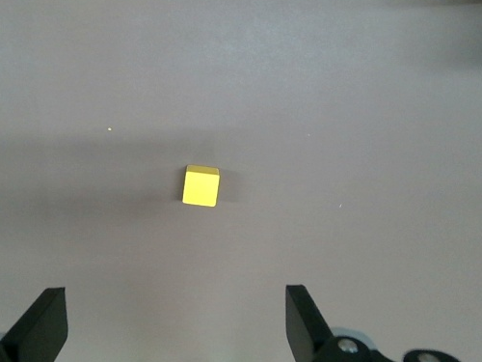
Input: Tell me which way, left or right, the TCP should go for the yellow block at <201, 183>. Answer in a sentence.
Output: The lateral correction needed for the yellow block at <201, 183> is to the right.
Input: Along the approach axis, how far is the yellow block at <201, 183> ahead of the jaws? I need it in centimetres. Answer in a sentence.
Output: The remaining forward travel before the fingers are even with the yellow block at <201, 183> is 38.0 centimetres.
